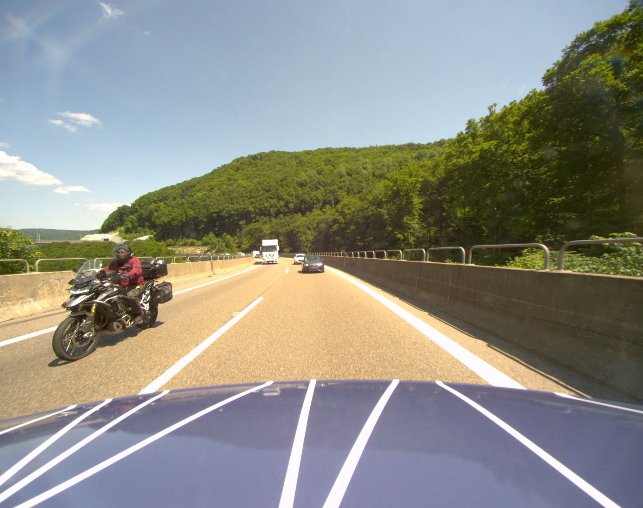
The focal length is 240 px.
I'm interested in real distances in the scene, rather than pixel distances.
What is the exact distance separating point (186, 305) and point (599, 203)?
118ft

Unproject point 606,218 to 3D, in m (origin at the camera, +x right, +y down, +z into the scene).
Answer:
(26.06, -3.25, 23.45)

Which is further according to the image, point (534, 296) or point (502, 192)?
point (502, 192)

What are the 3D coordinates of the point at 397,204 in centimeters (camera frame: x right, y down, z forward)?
(2235, -1480, 7414)

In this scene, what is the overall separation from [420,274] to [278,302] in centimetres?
467

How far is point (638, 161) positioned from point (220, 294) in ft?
113

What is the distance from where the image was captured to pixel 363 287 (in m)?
11.3

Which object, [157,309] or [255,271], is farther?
[255,271]

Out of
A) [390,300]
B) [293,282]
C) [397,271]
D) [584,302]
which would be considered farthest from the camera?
[293,282]

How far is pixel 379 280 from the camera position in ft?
37.5

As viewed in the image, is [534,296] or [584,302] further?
[534,296]

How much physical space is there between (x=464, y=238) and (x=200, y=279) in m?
64.4

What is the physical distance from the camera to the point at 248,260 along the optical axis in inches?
1519

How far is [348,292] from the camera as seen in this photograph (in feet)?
32.7

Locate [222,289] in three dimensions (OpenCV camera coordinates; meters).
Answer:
(-4.94, 1.77, 11.97)

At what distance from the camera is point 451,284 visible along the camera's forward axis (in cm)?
568

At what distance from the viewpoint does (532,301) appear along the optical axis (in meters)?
3.64

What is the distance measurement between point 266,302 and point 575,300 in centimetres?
743

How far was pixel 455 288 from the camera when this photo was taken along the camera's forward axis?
5.51 m

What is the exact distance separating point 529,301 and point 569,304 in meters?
0.57

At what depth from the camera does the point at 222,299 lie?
9.32 m

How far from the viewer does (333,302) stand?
8102 mm

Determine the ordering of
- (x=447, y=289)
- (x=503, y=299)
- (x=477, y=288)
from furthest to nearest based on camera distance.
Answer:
(x=447, y=289) → (x=477, y=288) → (x=503, y=299)
